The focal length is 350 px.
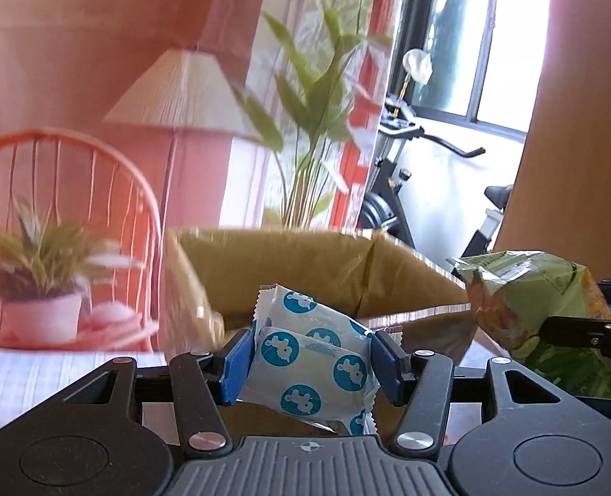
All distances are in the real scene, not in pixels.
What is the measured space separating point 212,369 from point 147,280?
0.490 metres

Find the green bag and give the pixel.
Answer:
(534, 293)

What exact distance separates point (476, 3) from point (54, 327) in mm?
2064

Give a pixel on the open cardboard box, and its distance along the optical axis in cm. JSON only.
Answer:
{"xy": [297, 265], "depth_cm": 42.1}

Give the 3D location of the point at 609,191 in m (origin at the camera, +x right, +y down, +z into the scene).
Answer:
(0.518, -0.100, 0.428)

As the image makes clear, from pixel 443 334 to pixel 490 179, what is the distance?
1.192m

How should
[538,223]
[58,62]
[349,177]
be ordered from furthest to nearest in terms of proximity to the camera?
[349,177] → [538,223] → [58,62]

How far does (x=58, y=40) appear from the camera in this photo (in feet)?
1.038

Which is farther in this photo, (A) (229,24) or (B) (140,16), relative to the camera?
(A) (229,24)

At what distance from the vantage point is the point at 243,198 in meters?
0.602

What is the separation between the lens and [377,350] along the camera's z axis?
12.4cm

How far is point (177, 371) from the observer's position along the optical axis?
0.089 meters

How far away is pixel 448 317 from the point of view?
269 millimetres

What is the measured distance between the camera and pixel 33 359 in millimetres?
363

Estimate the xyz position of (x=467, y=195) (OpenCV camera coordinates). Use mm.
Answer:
(668, -219, 1338)

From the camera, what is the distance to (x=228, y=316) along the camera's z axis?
0.394m

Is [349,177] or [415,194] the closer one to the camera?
[349,177]

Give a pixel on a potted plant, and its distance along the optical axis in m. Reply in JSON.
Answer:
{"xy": [38, 284], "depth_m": 0.398}

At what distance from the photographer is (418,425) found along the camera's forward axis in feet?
0.210

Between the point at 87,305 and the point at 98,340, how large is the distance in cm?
7.0

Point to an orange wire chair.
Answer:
(34, 198)
